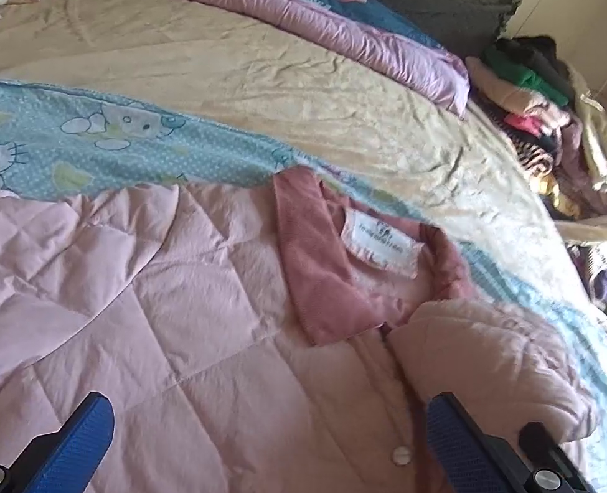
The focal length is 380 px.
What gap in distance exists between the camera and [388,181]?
1.769 ft

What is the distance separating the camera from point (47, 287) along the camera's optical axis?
191 mm

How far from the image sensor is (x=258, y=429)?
203 mm

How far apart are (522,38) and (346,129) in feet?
5.511

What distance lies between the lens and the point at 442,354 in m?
0.255

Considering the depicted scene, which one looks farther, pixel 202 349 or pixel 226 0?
pixel 226 0

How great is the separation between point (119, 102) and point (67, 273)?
265mm

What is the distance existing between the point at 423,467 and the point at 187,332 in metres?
0.192

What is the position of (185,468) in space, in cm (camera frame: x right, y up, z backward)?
(-6.0, -11.3, -16.7)

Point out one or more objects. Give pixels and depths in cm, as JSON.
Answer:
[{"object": "pink quilted jacket", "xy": [205, 332], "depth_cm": 22.9}, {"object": "beige bedspread", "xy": [268, 71], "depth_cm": 65.0}]

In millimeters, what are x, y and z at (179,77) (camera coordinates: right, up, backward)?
(-172, 250, -500)

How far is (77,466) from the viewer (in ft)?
0.236

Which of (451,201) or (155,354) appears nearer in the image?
(155,354)

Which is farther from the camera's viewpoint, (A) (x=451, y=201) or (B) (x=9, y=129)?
(A) (x=451, y=201)

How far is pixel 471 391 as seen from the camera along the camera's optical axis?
22.1cm

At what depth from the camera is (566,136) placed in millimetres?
1352

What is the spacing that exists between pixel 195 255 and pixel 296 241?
0.083 metres

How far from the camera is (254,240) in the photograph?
0.969 ft
